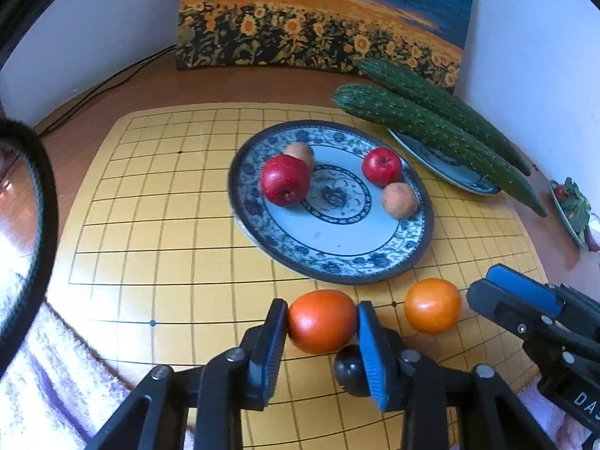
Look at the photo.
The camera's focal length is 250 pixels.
1. Suppose the camera faces due south. Is the orange fruit near <432, 305> on the east or west side of the red apple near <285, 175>?
west
2. If a person described the red apple as being to the left of the orange fruit near <432, 305> here, did they get it right?
yes
3. If this photo were flipped top to bottom, which half would the part of the yellow grid board near <159, 279> appear in, right or left?
left
